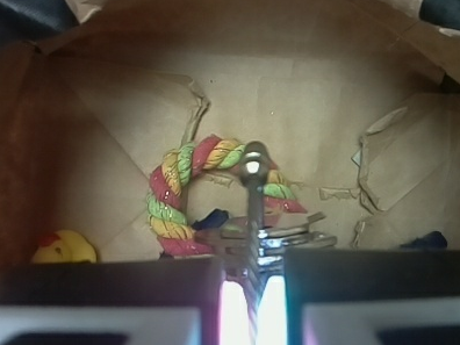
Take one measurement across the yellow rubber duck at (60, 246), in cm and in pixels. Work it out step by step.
Actual span ≈ 2.6 cm
Endpoints: (38, 247), (90, 245)
Span in the image = √((90 − 38)² + (247 − 245)²) = 52 px
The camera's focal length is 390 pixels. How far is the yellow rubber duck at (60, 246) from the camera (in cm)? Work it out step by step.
Depth = focal length × actual span / span in the image = 390 × 2.6 / 52 = 19.5 cm
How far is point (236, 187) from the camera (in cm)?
21.8
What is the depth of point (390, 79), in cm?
22.2
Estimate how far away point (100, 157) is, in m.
0.21
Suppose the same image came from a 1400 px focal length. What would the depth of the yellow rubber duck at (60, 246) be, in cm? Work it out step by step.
Depth = focal length × actual span / span in the image = 1400 × 2.6 / 52 = 70.0 cm
